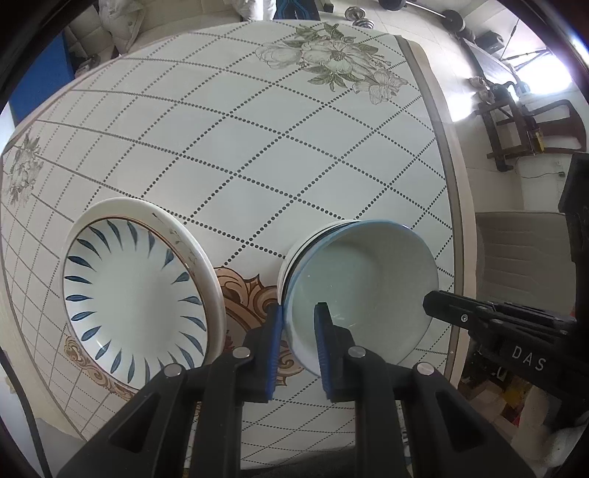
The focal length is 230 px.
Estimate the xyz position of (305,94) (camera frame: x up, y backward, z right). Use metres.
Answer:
(0.165, -0.198, 0.011)

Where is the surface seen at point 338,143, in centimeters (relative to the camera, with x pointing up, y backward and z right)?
(10.8, -20.9, 4.4)

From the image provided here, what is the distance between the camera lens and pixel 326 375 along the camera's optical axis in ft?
0.230

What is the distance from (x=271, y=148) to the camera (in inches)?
7.86

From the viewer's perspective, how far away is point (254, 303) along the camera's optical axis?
0.697 feet

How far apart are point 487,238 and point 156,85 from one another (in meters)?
0.963

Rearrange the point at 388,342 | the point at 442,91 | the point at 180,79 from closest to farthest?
the point at 388,342 → the point at 180,79 → the point at 442,91

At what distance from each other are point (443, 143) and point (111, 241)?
0.399 meters

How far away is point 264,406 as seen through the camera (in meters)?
0.227

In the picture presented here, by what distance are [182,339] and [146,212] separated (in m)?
0.118

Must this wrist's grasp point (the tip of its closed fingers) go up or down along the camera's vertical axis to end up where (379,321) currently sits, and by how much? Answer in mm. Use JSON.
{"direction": "down", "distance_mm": 21}

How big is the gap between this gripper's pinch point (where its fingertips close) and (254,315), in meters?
0.097

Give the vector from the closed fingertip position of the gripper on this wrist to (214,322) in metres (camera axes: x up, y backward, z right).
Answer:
(-0.022, -0.035, -0.064)

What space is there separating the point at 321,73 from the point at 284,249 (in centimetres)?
20.4

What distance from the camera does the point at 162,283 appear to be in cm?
17.4

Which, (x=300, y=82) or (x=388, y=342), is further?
(x=300, y=82)

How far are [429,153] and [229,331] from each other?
0.310 metres

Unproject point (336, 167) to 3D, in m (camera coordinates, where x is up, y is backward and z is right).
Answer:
(0.082, -0.211, 0.041)

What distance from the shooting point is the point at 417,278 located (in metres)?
0.145

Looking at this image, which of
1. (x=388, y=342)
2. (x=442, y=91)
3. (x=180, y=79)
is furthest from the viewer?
(x=442, y=91)

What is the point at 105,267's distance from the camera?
163 millimetres

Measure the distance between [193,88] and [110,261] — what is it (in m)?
0.196

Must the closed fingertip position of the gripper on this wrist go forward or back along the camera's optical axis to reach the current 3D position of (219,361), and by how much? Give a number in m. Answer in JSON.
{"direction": "back", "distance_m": 0.060}

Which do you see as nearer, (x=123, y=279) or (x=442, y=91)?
(x=123, y=279)

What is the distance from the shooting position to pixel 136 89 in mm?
162

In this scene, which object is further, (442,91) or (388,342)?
(442,91)

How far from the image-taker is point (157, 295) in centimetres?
17.5
